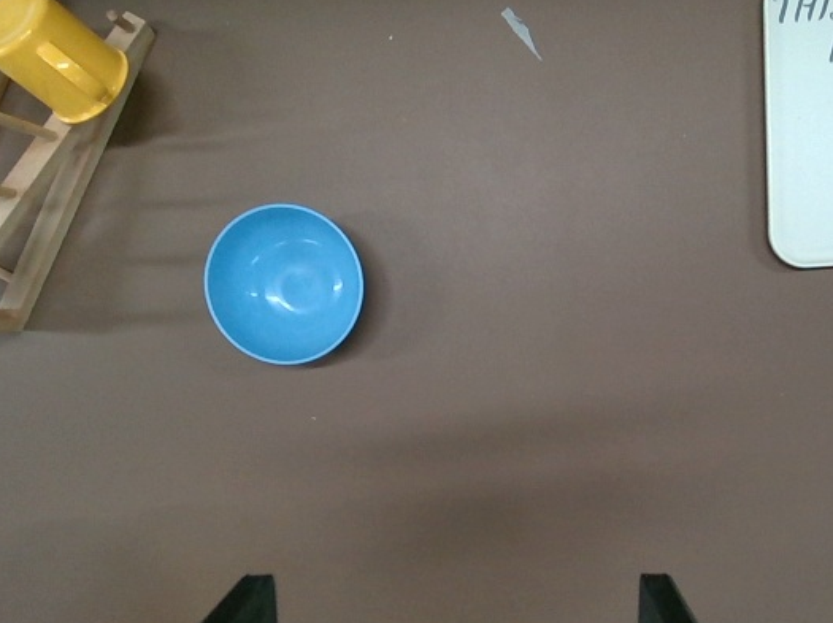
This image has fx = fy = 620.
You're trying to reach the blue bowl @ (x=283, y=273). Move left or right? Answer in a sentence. Relative to the end effector, the blue bowl falls on the left.
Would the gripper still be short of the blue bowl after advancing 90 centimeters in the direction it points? No.
